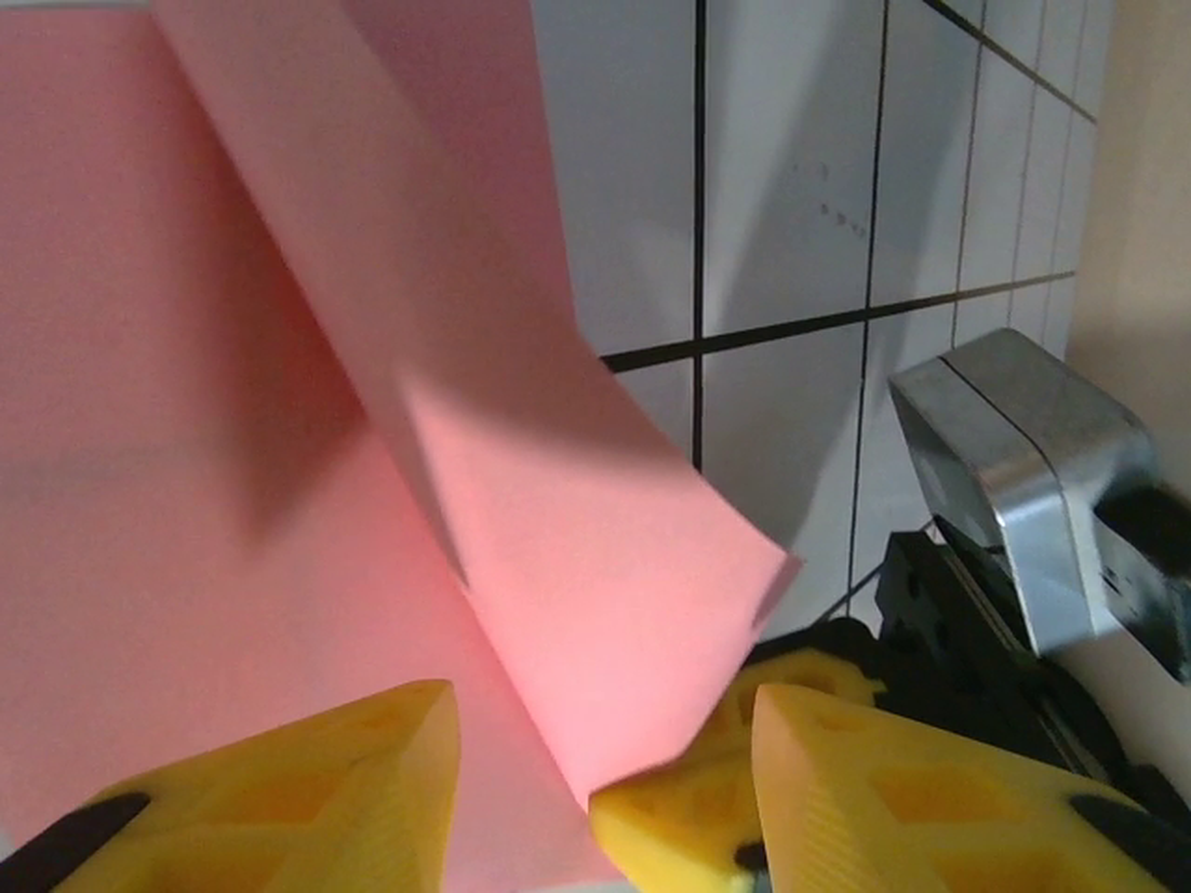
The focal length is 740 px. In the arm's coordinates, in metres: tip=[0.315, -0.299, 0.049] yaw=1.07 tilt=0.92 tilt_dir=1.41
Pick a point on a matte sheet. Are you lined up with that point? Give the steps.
Matte sheet: at (224, 466)
Where the gripper would land if lowered straight down: (415, 635)
Offset right in the picture ≈ -0.027 m
Offset up in the picture ≈ 0.032 m
Picture right, in the arm's axes = (cos(yaw), sin(yaw)) = (cos(1.07), sin(1.07)) = (0.480, 0.877)
Picture up, in the arm's axes = (-sin(yaw), cos(yaw)) = (-0.877, 0.480)
Move = offset right × picture right + offset up × picture up = -0.027 × (0.480, 0.877) + 0.032 × (-0.877, 0.480) = (-0.041, -0.008) m
New position = tip + move = (0.315, -0.299) + (-0.041, -0.008) = (0.274, -0.307) m
Distance to move = √((-0.041)² + (-0.008)²) = 0.042 m
Lined up (within 0.02 m)? 0.042 ≥ 0.02, so no
